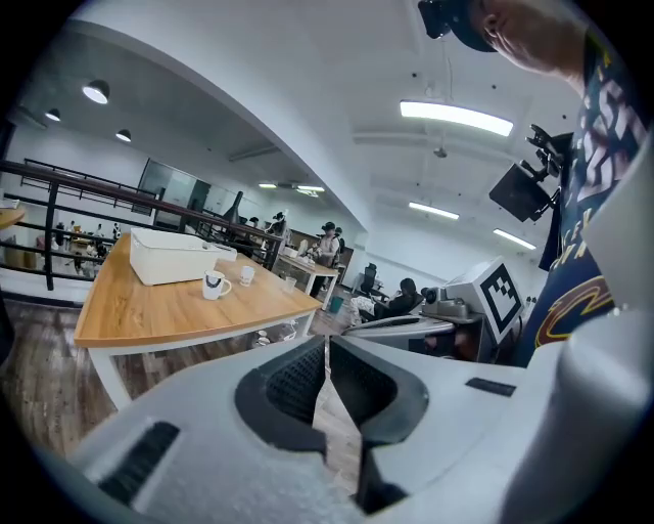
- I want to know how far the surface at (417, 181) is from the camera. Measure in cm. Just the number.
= 321.7
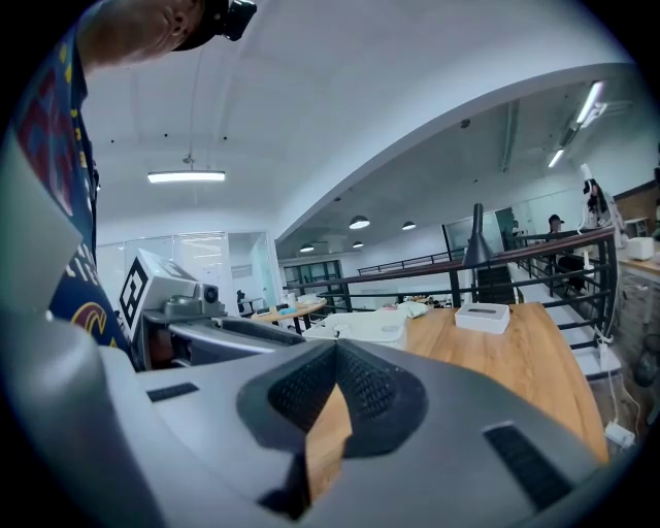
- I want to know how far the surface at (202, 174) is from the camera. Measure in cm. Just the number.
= 169.0
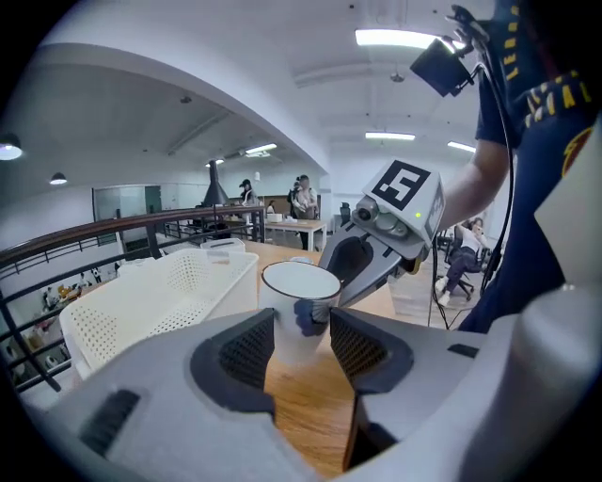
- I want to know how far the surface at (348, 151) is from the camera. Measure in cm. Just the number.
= 406.2
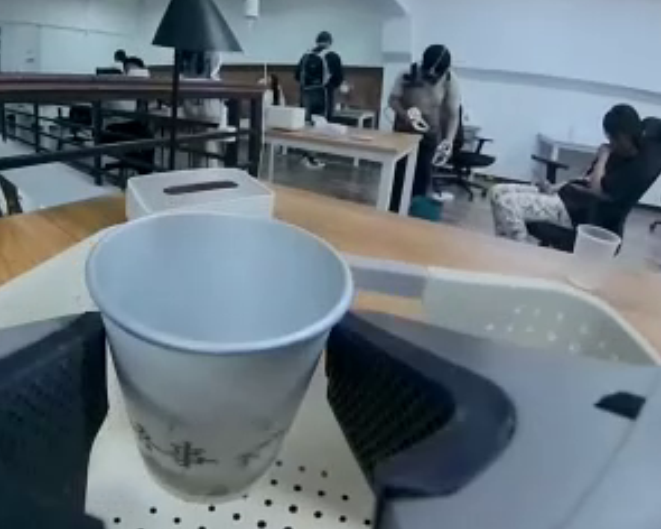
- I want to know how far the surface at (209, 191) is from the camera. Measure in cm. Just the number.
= 47.8
